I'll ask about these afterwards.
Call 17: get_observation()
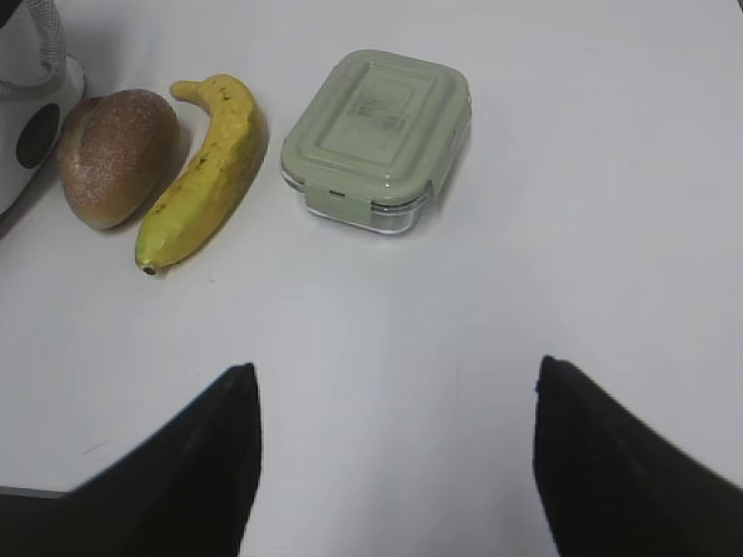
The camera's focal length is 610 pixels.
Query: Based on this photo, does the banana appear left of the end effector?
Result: yes
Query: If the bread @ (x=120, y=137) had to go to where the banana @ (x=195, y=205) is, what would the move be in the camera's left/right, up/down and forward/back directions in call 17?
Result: right by 4.8 centimeters, down by 4.5 centimeters and forward by 0.1 centimeters
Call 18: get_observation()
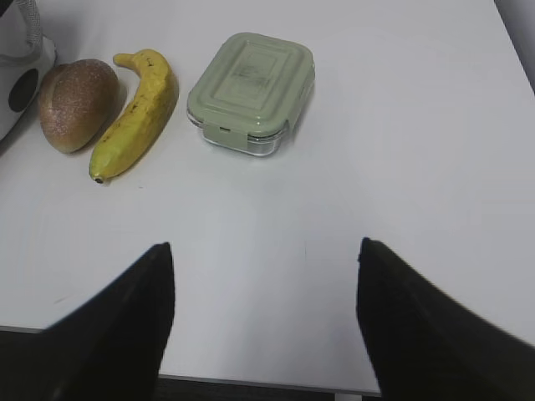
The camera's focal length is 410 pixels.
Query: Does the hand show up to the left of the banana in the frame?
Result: no
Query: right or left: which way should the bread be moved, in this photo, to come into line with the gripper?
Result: right
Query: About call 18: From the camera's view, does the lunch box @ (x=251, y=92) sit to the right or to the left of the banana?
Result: right
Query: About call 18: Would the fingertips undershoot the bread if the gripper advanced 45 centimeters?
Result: no
